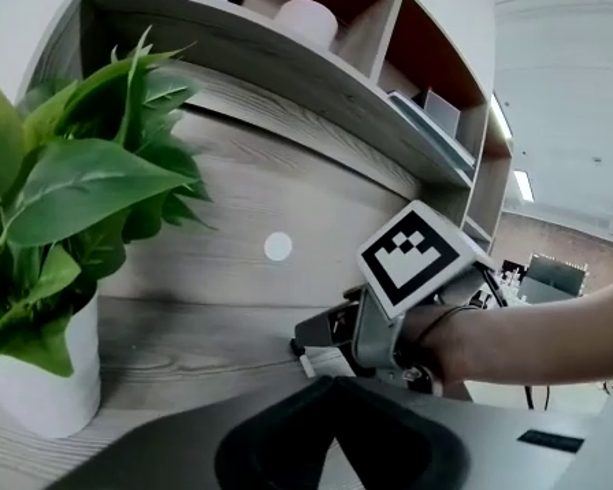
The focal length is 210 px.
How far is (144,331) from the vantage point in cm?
20.6

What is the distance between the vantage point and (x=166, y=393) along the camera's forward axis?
0.463ft

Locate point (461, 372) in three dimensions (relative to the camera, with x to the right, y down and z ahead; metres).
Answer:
(0.107, 0.089, 0.104)

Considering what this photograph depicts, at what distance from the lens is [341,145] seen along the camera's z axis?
327 mm

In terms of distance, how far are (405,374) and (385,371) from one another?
1.6 cm

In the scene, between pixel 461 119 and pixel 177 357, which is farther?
pixel 461 119

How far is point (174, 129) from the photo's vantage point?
244mm

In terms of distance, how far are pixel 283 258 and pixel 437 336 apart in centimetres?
27.3

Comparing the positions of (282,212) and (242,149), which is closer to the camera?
(242,149)

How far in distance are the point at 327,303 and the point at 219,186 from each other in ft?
0.969

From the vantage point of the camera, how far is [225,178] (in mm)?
290

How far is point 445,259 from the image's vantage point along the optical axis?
0.105m

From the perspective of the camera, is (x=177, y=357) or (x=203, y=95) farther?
(x=203, y=95)

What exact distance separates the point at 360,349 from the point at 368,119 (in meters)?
0.285

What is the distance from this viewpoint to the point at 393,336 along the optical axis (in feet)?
0.366

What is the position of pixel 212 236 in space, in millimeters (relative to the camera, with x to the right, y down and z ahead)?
(-139, -15, 300)

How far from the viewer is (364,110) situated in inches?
9.46
